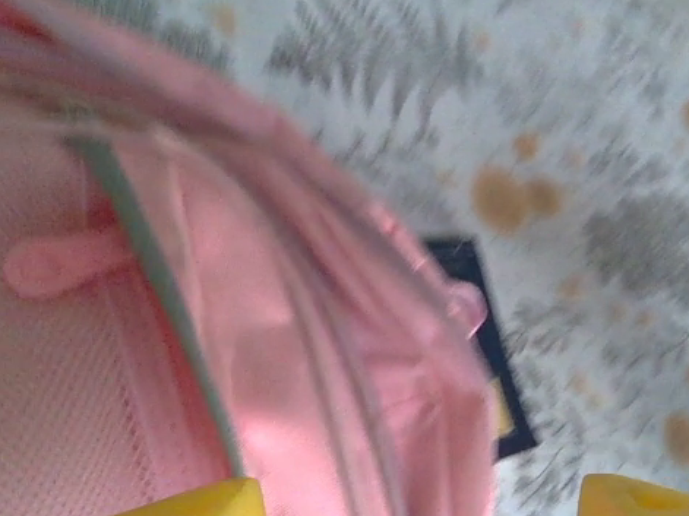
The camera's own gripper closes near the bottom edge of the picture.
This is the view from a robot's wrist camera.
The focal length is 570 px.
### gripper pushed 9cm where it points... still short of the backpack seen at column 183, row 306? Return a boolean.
False

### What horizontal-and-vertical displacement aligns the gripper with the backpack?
Just 6.3cm to the left and 0.2cm up.

